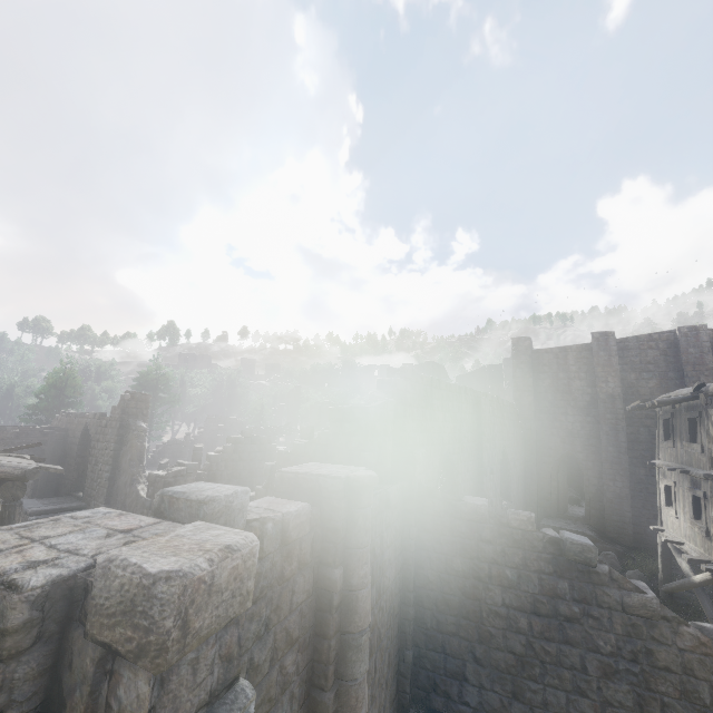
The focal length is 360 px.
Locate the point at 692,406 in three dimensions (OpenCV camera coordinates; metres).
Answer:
(12.56, 1.85, 13.33)

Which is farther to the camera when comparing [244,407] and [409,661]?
[244,407]

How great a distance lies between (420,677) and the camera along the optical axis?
9.34m

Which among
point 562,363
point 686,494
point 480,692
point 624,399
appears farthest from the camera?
point 562,363

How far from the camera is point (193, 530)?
2.64m

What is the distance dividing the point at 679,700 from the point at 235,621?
34.8 ft

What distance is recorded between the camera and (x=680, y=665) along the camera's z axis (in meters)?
7.59

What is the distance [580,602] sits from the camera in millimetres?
8406

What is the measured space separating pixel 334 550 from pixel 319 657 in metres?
1.51

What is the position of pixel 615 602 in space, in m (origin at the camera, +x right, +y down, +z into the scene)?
(5.95, 5.64, 8.19)

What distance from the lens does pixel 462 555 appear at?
9.57 metres

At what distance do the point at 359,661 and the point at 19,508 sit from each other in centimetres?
968

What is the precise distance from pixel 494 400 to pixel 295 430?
24672 mm

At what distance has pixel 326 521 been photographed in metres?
5.80

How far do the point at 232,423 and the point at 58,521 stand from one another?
127 ft

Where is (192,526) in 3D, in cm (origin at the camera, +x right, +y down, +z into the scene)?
(-126, 130, 273)

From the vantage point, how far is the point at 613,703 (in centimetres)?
784

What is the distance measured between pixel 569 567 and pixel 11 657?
10.3m

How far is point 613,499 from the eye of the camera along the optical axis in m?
21.4

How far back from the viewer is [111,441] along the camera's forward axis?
18.1m

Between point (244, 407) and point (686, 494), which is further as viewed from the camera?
point (244, 407)

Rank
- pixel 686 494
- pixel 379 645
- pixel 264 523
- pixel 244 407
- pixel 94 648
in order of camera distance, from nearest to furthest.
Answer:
1. pixel 94 648
2. pixel 264 523
3. pixel 379 645
4. pixel 686 494
5. pixel 244 407

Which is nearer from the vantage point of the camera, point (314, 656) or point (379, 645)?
point (314, 656)
